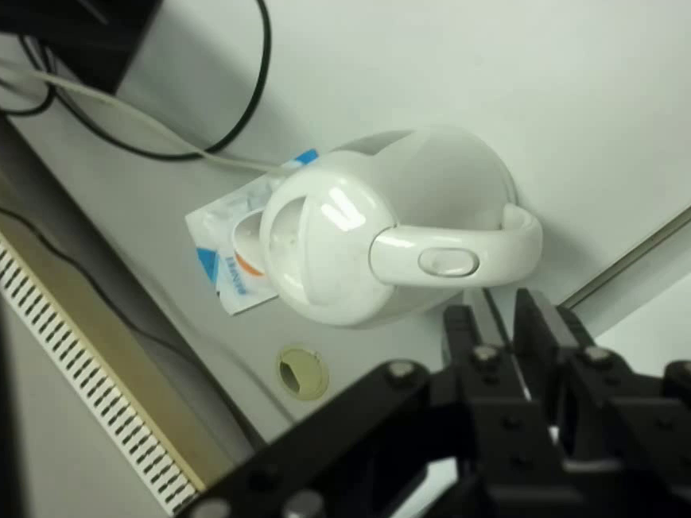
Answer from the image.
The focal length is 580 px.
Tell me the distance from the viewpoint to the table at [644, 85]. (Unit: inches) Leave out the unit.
19

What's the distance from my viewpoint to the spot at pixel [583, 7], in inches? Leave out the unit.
20

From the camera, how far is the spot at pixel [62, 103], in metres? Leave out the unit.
0.80

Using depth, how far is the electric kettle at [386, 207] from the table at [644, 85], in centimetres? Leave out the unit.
28

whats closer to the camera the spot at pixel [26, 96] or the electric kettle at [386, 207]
electric kettle at [386, 207]

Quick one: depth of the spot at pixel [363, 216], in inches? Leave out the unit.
15

